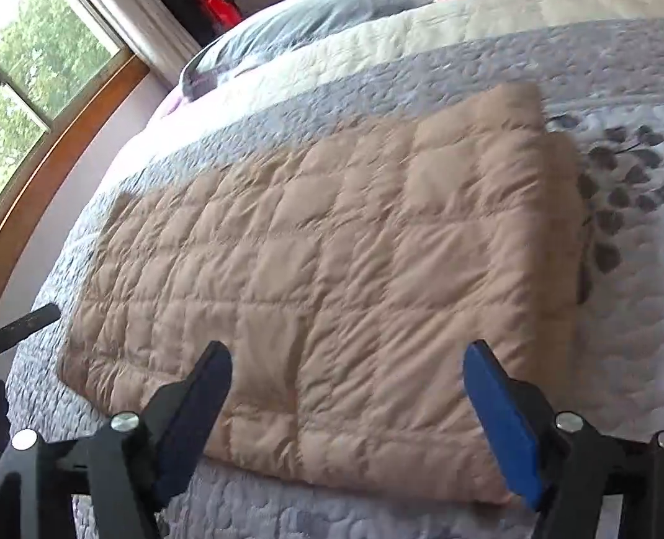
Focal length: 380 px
Give me the direct distance from the spot at pixel 576,236 to the spot at pixel 234,150.
A) 65.4 inches
B) 33.3 inches
C) 8.6 inches
D) 16.9 inches
D) 16.9 inches
Please tell me the depth of the spot at pixel 478,458 as seen from the camera.
A) 8.4 inches
B) 5.3 inches
B) 5.3 inches
What depth does the camera see the spot at pixel 234,150 at?
A) 8.7 inches
B) 19.1 inches
B) 19.1 inches
Between the spot at pixel 503,149 and the spot at pixel 478,458, how far is it?
A) 11.9 inches
B) 6.5 inches
B) 6.5 inches
